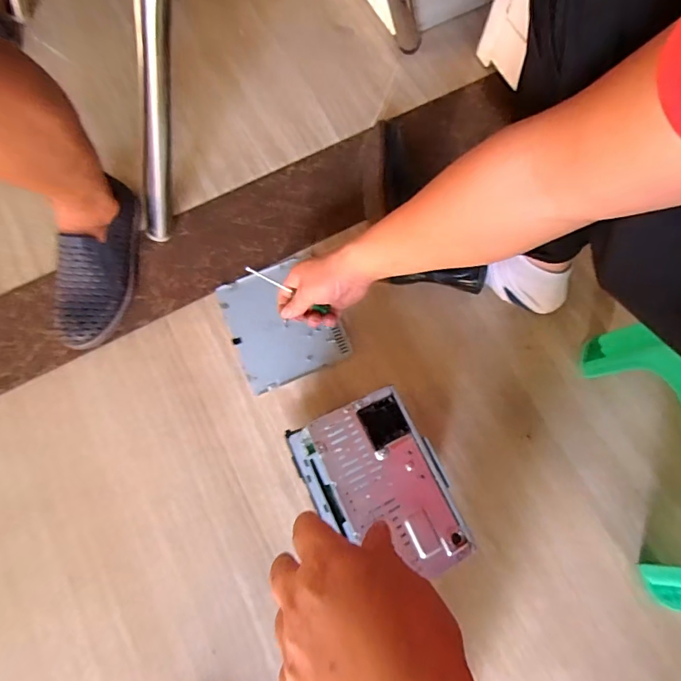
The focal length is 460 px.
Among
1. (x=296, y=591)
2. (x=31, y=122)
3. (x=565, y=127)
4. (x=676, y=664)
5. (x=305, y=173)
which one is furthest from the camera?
(x=305, y=173)

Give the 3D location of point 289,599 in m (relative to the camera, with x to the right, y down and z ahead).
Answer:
(-0.026, 0.130, 0.230)

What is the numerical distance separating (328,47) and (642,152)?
72.0 cm

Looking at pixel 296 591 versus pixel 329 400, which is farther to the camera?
pixel 329 400

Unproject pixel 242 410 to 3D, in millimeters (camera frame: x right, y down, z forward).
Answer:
(-140, 100, 651)

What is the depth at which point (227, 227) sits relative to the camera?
0.72 metres

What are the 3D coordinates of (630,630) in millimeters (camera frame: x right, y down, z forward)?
(356, 356, 562)

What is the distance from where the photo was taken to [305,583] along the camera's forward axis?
22.4 centimetres

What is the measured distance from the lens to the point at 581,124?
11.63 inches

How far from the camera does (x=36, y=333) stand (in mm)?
684

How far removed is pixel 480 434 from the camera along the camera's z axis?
2.109 feet

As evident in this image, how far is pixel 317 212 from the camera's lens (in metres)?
0.74

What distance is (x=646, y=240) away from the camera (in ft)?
1.09

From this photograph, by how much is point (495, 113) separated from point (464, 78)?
96mm

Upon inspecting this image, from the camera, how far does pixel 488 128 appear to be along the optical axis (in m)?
0.78

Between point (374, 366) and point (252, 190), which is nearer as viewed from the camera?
point (374, 366)

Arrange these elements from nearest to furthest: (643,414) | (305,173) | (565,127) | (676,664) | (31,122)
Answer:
(565,127) → (31,122) → (676,664) → (643,414) → (305,173)

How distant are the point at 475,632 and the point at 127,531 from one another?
1.538ft

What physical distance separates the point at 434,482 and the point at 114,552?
0.44 meters

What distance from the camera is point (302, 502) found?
61.4 centimetres

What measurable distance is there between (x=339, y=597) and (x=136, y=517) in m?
0.50

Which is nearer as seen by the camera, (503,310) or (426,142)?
(503,310)

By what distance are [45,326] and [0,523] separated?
276 mm
